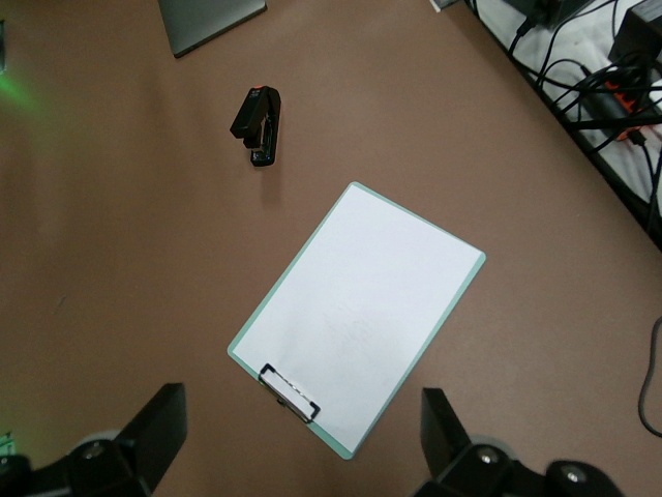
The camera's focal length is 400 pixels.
Of the two, the surface at (22,23) and the surface at (268,140), which one is farther back?
Answer:
the surface at (22,23)
How far is the surface at (268,140) from the surface at (260,407) (cm)? A rough figure will do.
Answer:
~41cm
Check whether the distance from the camera to the surface at (260,407) is below 88cm.
Answer:
yes
How far do you reckon the surface at (298,149) is from the surface at (644,152) (cm)? A rough figure will do.
Answer:
~48cm
whats closer to the camera the surface at (644,152) or the surface at (298,149)
Answer:
the surface at (644,152)
what is distance of the surface at (341,419) to the camera
(in cm) A rough figure will do.
Answer:
~49cm
